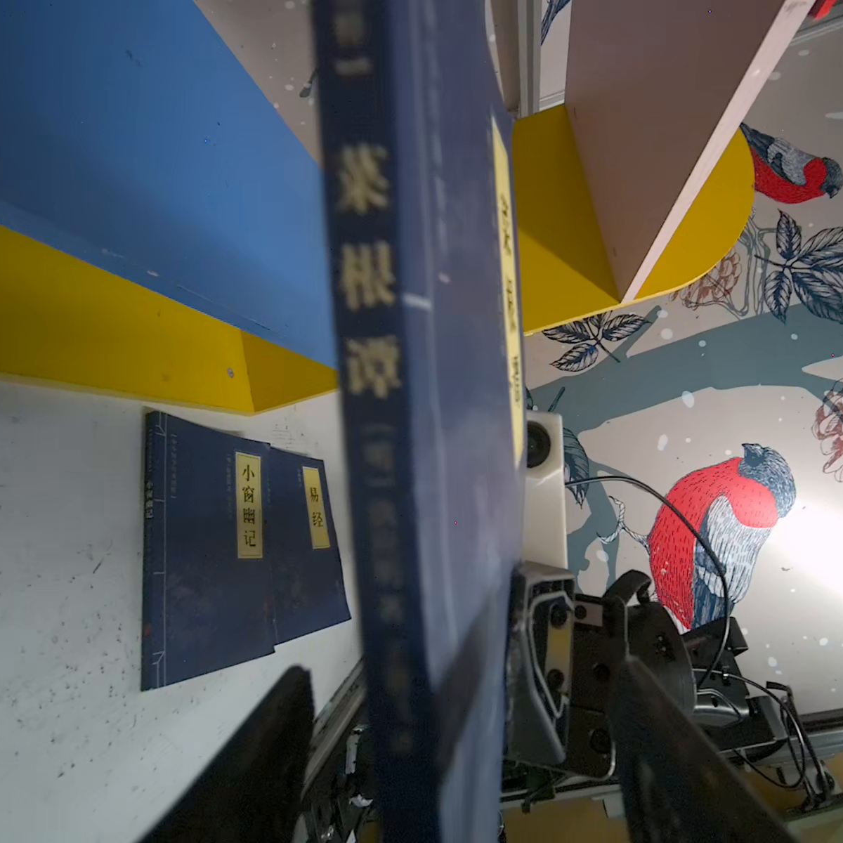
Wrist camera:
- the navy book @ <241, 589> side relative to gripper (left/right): left
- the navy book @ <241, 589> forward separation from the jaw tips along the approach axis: 24.1 cm
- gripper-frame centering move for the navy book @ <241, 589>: left by 18.5 cm, down by 22.3 cm
